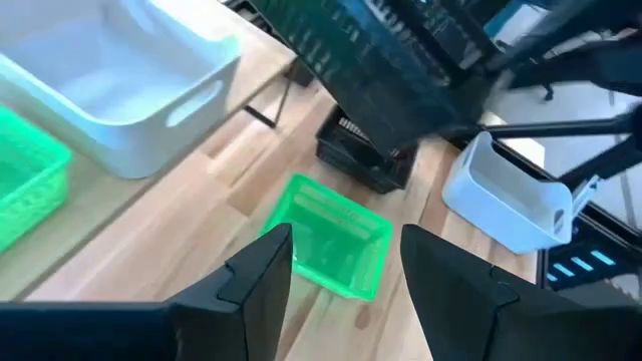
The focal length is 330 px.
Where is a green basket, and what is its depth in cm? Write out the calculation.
Location: (342, 232)
Endpoints: (310, 279), (351, 201)
Span in the image = sqrt((351 - 310)^2 + (279 - 201)^2) = 88 px
Physical span ≈ 11.6 cm
Distance from the camera = focal length * physical span / span in the image = 330 * 11.6 / 88 = 43.5 cm
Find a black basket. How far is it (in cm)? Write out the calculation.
Location: (346, 150)
Endpoints: (319, 130), (409, 175)
Span in the image = sqrt((409 - 319)^2 + (175 - 130)^2) = 101 px
Physical span ≈ 15.7 cm
Distance from the camera = focal length * physical span / span in the image = 330 * 15.7 / 101 = 51.3 cm
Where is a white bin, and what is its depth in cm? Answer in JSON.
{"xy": [525, 204], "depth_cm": 61.3}
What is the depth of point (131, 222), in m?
0.388
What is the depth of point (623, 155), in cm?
54.1
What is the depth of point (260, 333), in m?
0.069
